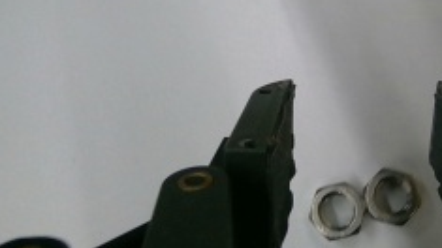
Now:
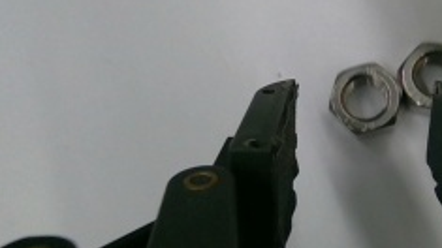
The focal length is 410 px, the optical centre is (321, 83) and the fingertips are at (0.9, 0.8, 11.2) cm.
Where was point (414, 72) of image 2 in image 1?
[375, 192]
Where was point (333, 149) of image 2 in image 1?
out of view
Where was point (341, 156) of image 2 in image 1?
out of view
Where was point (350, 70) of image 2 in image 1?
[326, 187]
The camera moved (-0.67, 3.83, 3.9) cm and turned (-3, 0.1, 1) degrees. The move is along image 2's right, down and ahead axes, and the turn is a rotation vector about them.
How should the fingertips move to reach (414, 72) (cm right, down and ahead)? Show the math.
In image 1: (375, 192)
Lens distortion: small
Without the rotation = (375, 192) rotated by (3, -0.1, -1) degrees = (375, 168)
Parallax in y = 168 - 72 = 96 px
Pixels from centre = 168 - 83 = 85 px
Depth = (focal length * move down - pixels from centre * move ahead) / parallax = (410 * 3.83 - 85 * 3.9) / 96 = (1570.3 - 331.5) / 96 = 1238.8 / 96 = 12.9 cm
Right of the camera = (x - centre x) * depth / focal length = (414 - 321) * 12.9 / 410 = 2.9 cm
Down from the camera = (y - centre y) * depth / focal length = (72 - 83) * 12.9 / 410 = -0.3 cm
From the fingertips = (right, down, depth) - fingertips = (2.9, -0.3, 12.9) - (0.9, 0.8, 11.2) = (2.0, -1.1, 1.7) cm
Would the fingertips close on that exact spot? no
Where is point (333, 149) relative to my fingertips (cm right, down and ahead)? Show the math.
In image 1: out of view, so can't triangulate
Depth by eye ≈ 13.1 cm
Right of the camera = (x - centre x) * depth / focal length = (333 - 321) * 13.1 / 410 = 0.4 cm
Down from the camera = (y - centre y) * depth / focal length = (149 - 83) * 13.1 / 410 = 2.1 cm
From the fingertips = (right, down, depth) - fingertips = (0.4, 2.1, 13.1) - (0.9, 0.8, 11.2) = (-0.5, 1.3, 1.9) cm
Would the fingertips close on that exact spot? maybe
